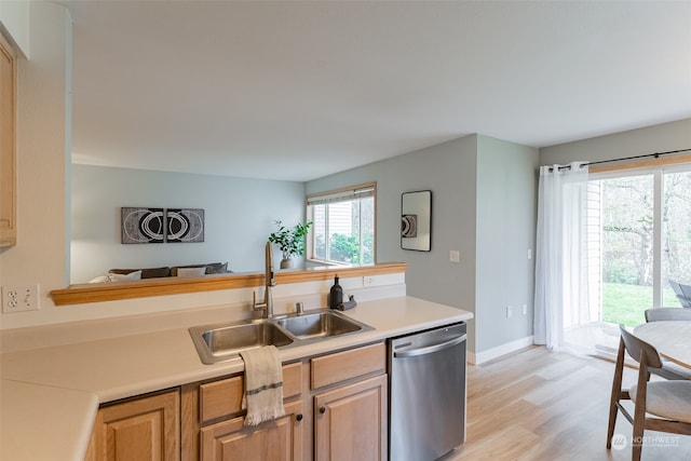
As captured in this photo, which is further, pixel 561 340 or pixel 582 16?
pixel 561 340

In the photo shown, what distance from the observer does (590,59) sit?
1826mm

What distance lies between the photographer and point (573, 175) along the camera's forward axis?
3.42 m

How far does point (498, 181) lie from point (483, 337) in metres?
1.65

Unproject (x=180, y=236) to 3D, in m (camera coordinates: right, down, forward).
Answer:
(-2.81, 0.11, 5.44)

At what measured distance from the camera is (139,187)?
5.15m

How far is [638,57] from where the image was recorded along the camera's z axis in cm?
181

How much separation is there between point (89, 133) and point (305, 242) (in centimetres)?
405

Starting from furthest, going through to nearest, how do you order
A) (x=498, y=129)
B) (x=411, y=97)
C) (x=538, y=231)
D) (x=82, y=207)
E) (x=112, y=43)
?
(x=82, y=207)
(x=538, y=231)
(x=498, y=129)
(x=411, y=97)
(x=112, y=43)

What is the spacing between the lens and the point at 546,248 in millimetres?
3605

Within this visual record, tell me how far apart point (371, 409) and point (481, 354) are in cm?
213

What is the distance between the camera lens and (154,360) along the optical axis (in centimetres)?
128

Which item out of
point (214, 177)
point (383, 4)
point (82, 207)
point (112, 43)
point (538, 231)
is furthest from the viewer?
point (214, 177)

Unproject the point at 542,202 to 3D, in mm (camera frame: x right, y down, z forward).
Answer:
(2262, -322, 3656)

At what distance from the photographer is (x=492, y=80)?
6.80 ft

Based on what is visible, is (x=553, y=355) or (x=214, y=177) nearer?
(x=553, y=355)

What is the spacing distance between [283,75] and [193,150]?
8.06 feet

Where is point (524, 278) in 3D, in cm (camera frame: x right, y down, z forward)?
(209, 55, 372)

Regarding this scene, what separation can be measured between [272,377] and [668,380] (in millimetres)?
2542

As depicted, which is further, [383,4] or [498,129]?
[498,129]

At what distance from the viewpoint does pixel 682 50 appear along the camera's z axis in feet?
5.71

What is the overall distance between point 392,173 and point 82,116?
332 centimetres

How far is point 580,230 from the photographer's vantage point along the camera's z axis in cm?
341
